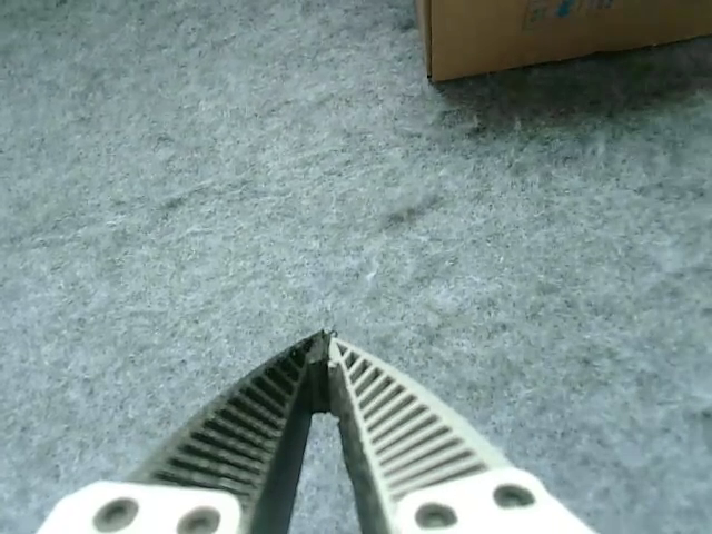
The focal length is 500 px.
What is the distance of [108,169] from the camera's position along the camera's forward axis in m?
0.218

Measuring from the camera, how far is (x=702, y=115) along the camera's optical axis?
0.592 feet

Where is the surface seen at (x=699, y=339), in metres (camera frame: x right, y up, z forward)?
(0.106, -0.023, 0.155)

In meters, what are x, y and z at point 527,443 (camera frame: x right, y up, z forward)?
(0.052, -0.053, 0.152)

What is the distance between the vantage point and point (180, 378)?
0.178 metres

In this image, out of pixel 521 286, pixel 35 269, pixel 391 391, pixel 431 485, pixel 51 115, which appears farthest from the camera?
pixel 51 115

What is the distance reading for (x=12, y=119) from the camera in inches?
9.40

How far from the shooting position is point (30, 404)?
185 mm

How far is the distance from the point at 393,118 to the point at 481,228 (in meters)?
0.059

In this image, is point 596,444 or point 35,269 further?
point 35,269

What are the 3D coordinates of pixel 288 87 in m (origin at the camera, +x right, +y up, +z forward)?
(-0.029, 0.077, 0.217)

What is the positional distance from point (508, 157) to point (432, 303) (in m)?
0.063

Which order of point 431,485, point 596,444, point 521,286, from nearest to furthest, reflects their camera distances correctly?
point 431,485 < point 596,444 < point 521,286

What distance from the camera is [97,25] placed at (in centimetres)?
25.2

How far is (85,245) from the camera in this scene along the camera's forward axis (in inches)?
8.10

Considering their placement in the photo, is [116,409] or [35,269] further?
[35,269]

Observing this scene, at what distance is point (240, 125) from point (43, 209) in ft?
0.302

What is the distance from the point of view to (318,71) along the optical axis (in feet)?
0.713

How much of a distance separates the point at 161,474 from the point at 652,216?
167mm

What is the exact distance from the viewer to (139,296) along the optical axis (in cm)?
19.3

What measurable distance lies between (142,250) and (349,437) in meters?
0.134

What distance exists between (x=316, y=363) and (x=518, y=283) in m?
0.085

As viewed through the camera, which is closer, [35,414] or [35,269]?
[35,414]
